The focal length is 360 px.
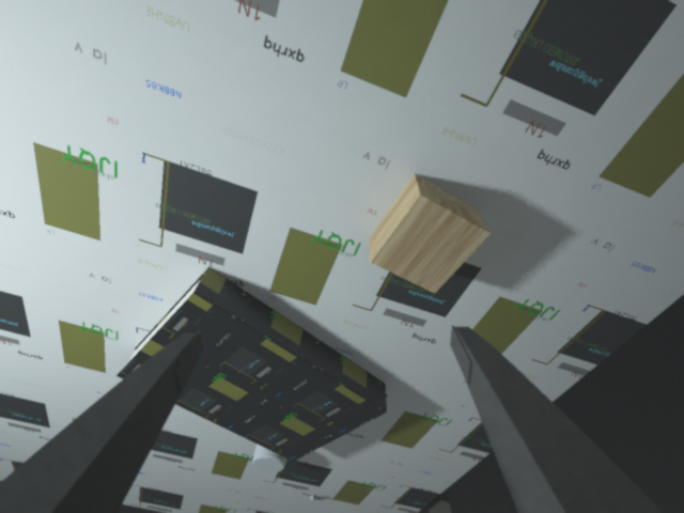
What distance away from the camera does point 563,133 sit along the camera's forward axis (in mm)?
215

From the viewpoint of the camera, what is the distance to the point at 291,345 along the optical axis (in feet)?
0.977

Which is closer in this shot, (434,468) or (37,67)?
(37,67)

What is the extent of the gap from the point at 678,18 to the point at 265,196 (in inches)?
9.59

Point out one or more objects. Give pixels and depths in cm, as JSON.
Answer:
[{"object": "cylinder", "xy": [267, 460], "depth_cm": 39.9}, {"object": "book", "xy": [263, 371], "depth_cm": 30.8}, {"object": "block", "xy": [426, 235], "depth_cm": 22.4}]

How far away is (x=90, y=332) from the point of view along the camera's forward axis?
339mm

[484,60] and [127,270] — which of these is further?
[127,270]

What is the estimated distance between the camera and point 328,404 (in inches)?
13.03

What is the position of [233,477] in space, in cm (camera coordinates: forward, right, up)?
(49.3, -14.8, -30.1)

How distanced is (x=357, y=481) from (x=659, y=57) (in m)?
0.519

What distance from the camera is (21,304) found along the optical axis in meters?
0.322

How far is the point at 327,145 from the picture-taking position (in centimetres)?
22.7

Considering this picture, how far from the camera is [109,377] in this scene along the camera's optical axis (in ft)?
1.239

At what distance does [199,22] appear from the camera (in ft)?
0.632

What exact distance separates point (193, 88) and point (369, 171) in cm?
11.5

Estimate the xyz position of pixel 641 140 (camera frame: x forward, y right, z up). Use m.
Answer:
(0.215, 0.178, 0.069)

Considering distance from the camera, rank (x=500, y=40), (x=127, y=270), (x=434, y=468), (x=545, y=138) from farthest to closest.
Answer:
1. (x=434, y=468)
2. (x=127, y=270)
3. (x=545, y=138)
4. (x=500, y=40)

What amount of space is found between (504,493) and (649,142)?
2.561 metres
